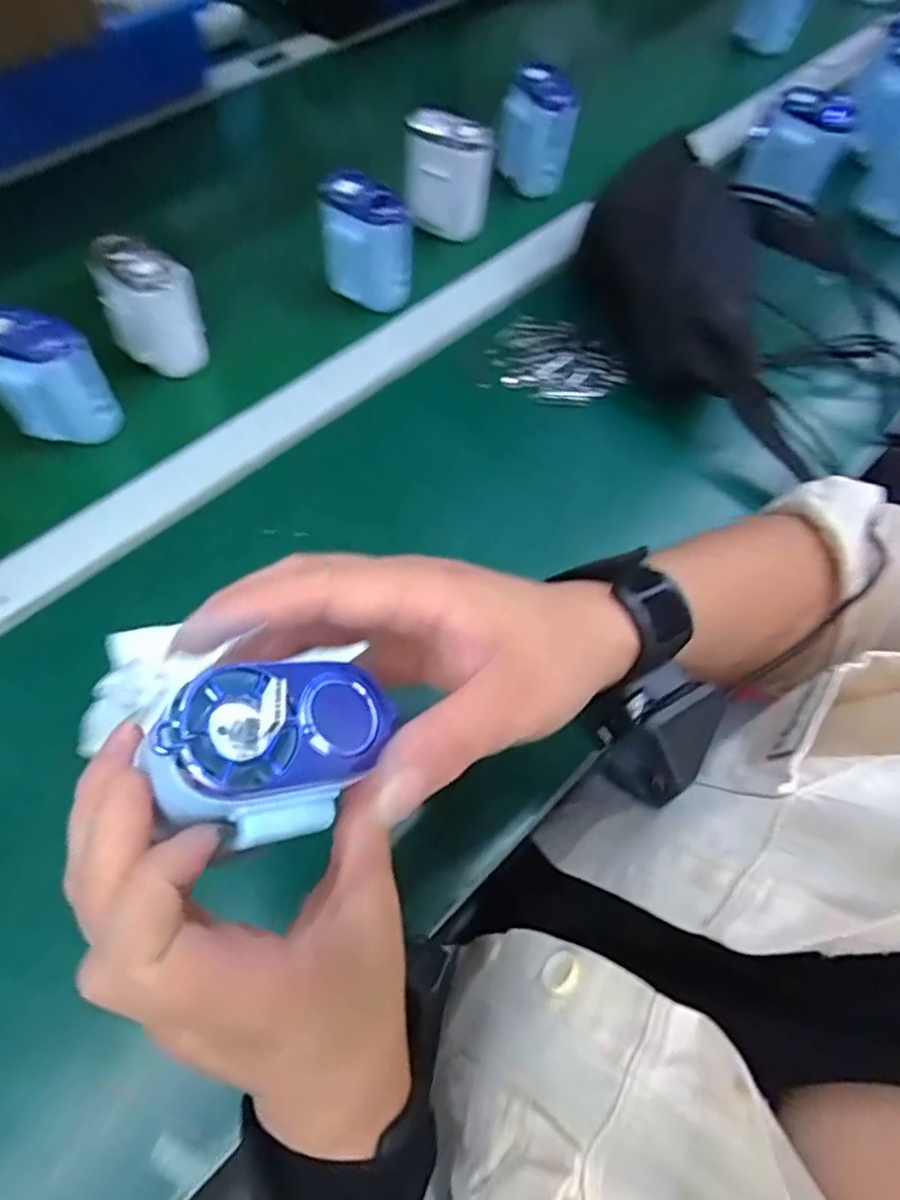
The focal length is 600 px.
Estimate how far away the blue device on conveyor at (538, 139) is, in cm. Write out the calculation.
Edge pixels: (549, 64), (519, 195)
Actual span ≈ 12.7 cm
Span in the image = √((549 - 519)² + (195 - 64)²) = 134 px
Distance = focal length · actual span / span in the image = 600 · 12.7 / 134 = 56.9 cm
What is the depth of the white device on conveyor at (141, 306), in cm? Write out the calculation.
Edge pixels: (127, 235), (178, 379)
Actual span ≈ 11.4 cm
Span in the image = √((178 - 127)² + (379 - 235)²) = 153 px
Distance = focal length · actual span / span in the image = 600 · 11.4 / 153 = 44.7 cm
